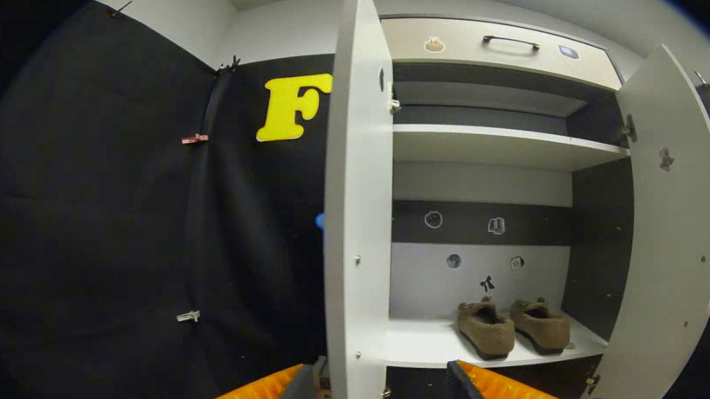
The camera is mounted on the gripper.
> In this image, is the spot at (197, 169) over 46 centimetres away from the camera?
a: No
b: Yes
b
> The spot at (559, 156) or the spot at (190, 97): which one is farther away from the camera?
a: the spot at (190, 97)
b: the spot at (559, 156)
a
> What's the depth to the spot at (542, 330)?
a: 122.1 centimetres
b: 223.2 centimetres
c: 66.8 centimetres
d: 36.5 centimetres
d
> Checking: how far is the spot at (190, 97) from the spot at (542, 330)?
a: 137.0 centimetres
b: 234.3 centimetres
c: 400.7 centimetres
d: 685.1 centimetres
a
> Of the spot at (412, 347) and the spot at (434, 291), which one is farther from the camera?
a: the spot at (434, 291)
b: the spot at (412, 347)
a
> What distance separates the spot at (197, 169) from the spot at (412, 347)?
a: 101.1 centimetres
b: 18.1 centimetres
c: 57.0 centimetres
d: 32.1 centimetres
a
